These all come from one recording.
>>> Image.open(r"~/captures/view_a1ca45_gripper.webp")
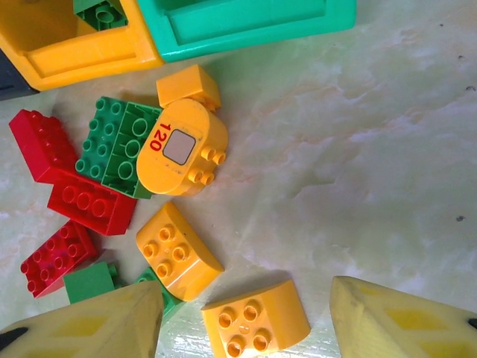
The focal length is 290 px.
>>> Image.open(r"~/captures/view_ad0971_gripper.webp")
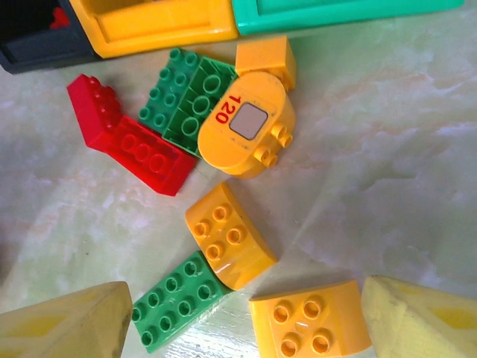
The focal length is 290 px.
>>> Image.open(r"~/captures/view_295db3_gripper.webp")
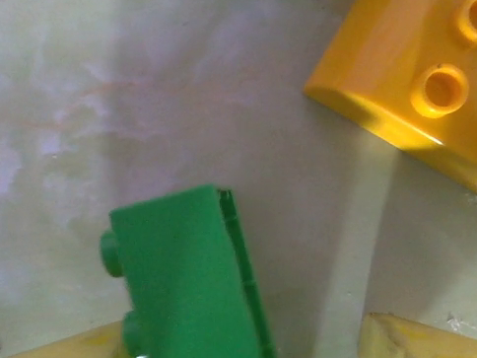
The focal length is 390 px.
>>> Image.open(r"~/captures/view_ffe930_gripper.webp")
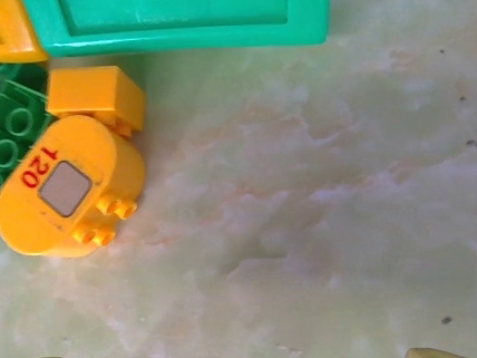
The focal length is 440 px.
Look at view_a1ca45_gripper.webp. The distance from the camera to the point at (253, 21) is one hundred sixty-seven millimetres.
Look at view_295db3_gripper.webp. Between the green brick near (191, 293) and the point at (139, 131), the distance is forty-nine millimetres.
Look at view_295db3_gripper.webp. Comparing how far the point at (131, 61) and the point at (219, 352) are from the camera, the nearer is the point at (219, 352).
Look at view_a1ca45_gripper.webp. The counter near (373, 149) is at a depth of one hundred seventy-two millimetres.
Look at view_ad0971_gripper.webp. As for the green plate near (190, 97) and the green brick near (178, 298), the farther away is the green plate.
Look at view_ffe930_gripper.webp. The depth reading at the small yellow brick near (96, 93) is one hundred eighty-two millimetres.
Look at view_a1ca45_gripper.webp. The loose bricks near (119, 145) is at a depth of two hundred eleven millimetres.
